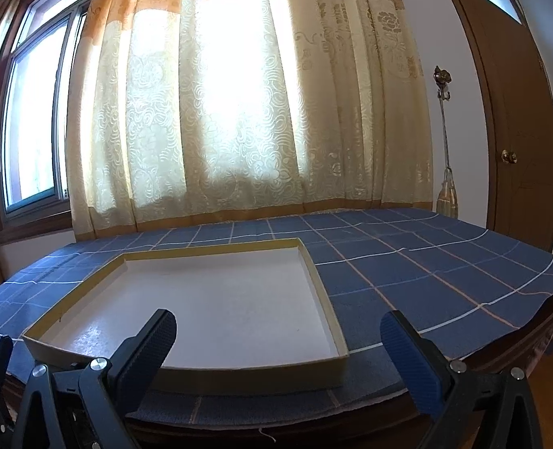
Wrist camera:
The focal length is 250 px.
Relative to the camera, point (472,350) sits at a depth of 0.133 m.
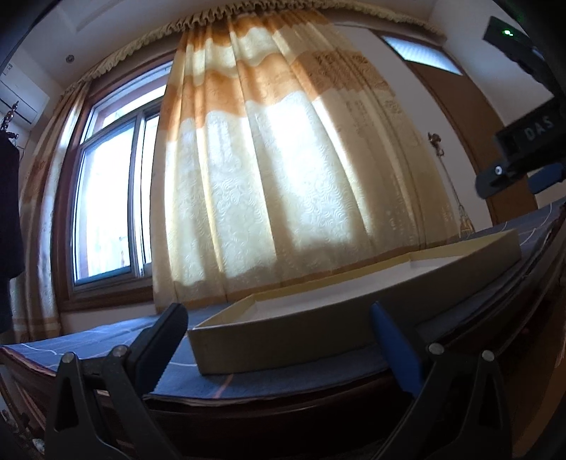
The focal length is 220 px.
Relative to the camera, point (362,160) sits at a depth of 0.670 m.
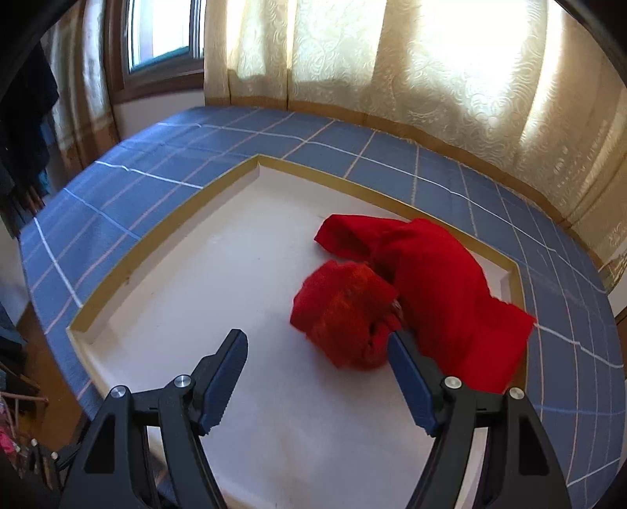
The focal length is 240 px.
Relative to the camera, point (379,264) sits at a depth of 0.157 m.
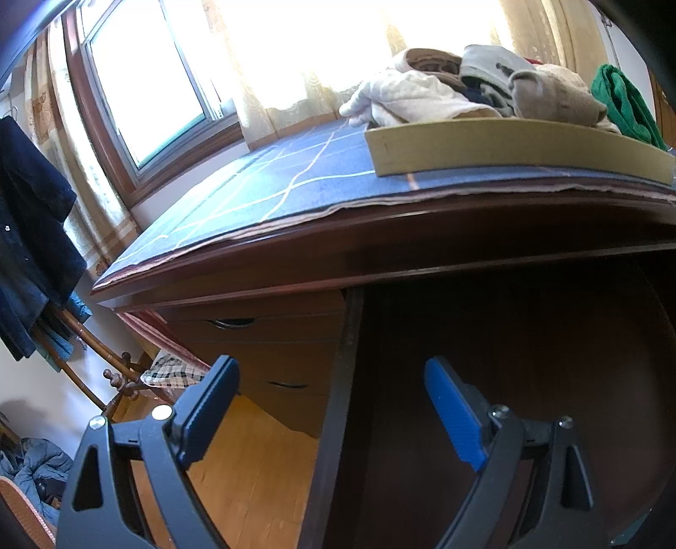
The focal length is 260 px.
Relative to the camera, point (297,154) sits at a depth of 0.309 m.
